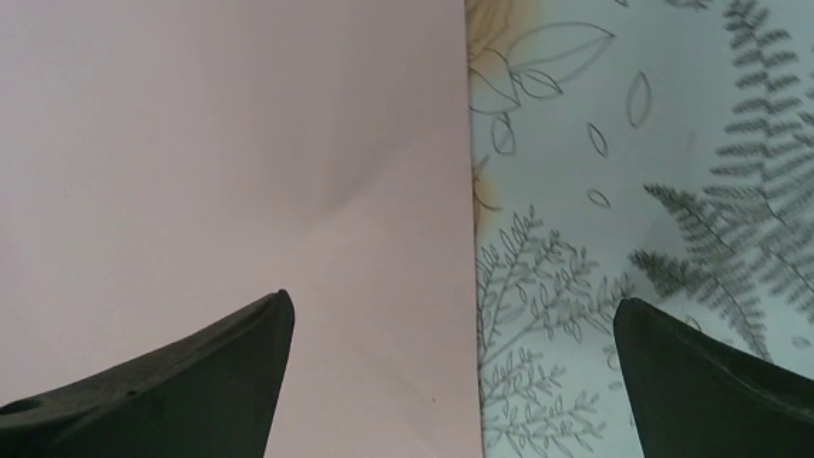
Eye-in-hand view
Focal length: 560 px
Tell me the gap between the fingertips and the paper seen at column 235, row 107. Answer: 8.6 cm
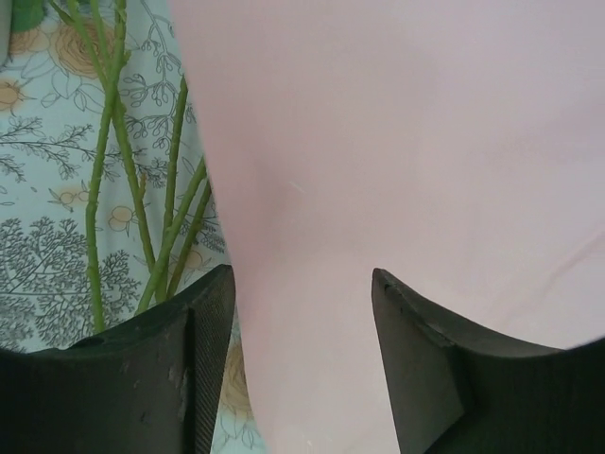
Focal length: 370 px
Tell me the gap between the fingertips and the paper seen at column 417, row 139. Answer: 17.1 cm
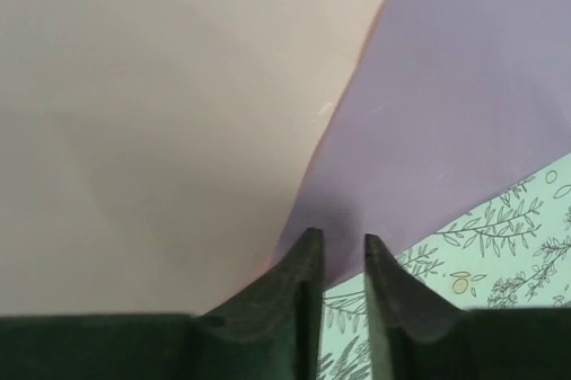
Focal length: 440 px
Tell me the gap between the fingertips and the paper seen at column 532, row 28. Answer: 11.1 cm
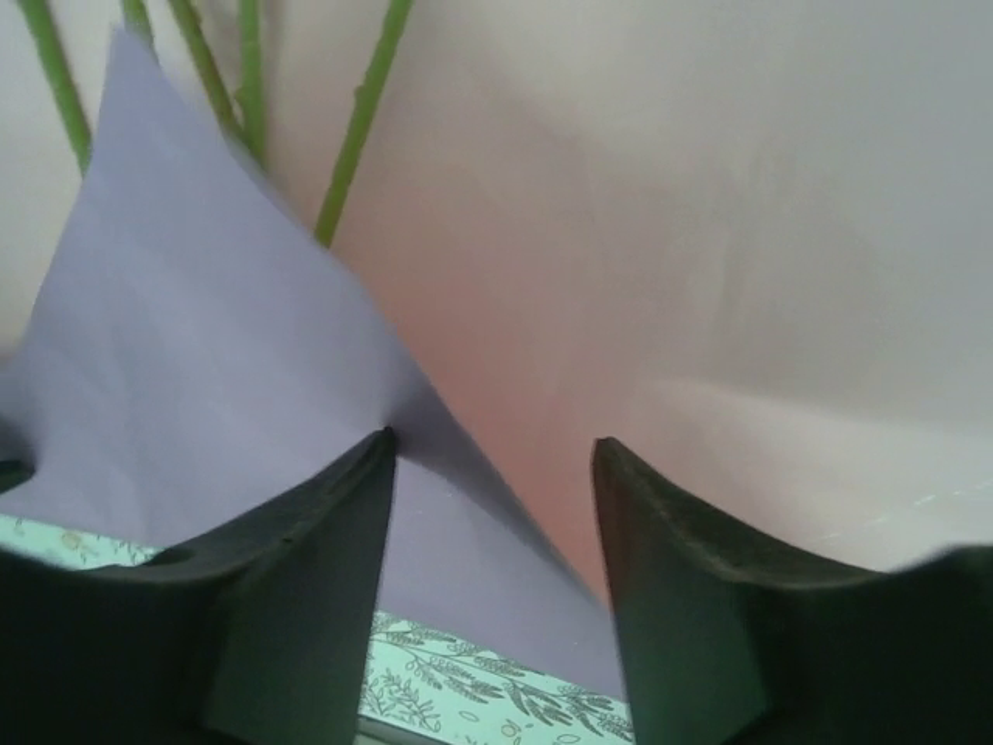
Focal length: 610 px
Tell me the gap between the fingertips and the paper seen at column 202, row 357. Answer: 11.1 cm
